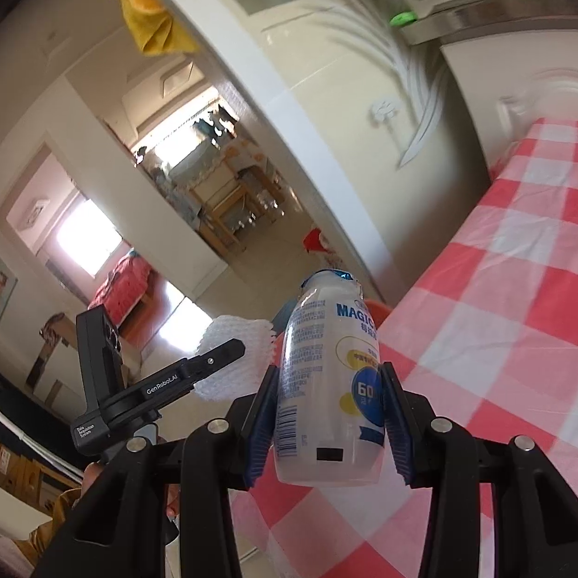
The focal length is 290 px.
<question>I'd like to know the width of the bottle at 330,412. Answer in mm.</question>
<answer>That'd be about 37 mm.</answer>
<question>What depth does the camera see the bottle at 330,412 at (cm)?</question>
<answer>I'd say 9.0 cm.</answer>
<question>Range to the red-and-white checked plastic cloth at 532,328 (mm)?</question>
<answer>Looks like 152 mm.</answer>
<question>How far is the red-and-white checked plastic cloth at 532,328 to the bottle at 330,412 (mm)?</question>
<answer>Estimated: 147 mm.</answer>
